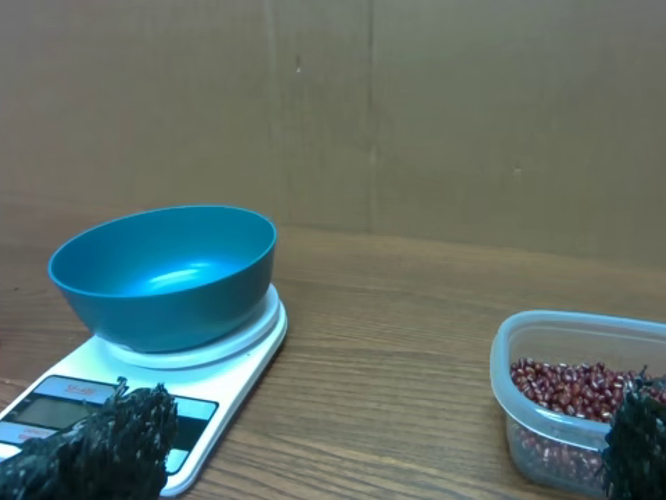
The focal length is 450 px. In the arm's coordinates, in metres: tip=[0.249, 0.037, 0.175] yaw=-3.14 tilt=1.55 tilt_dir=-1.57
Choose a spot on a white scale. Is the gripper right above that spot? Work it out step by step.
White scale: at (208, 374)
Spot straight below the gripper: below the image
Error right in the image ≈ -0.140 m
Error up in the image ≈ 0.193 m
Image right, in the arm's axes = (cos(yaw), sin(yaw)) = (cos(-3.14), sin(-3.14)) = (-1.000, -0.002)
Image up, in the arm's axes = (-sin(yaw), cos(yaw)) = (0.002, -1.000)
Move = error right * image right + error up * image up = -0.140 * (-1.000, -0.002) + 0.193 * (0.002, -1.000) = (0.140, -0.193) m
New position = tip + move = (0.249, 0.037) + (0.140, -0.193) = (0.389, -0.156) m
Distance to move = sqrt(0.140^2 + (-0.193)^2) = 0.238 m
Lined up (within 0.02 m)? 0.238 >= 0.02, so no
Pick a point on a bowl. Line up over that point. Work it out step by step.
Bowl: at (161, 275)
Spot straight below the gripper: below the image
Error right in the image ≈ -0.222 m
Error up in the image ≈ 0.298 m
Image right, in the arm's axes = (cos(yaw), sin(yaw)) = (cos(-3.14), sin(-3.14)) = (-1.000, -0.002)
Image up, in the arm's axes = (-sin(yaw), cos(yaw)) = (0.002, -1.000)
Move = error right * image right + error up * image up = -0.222 * (-1.000, -0.002) + 0.298 * (0.002, -1.000) = (0.223, -0.298) m
New position = tip + move = (0.249, 0.037) + (0.223, -0.298) = (0.472, -0.261) m
Distance to move = sqrt(0.223^2 + (-0.298)^2) = 0.372 m
Lined up to begin with (within 0.02 m)? 0.372 >= 0.02, so no
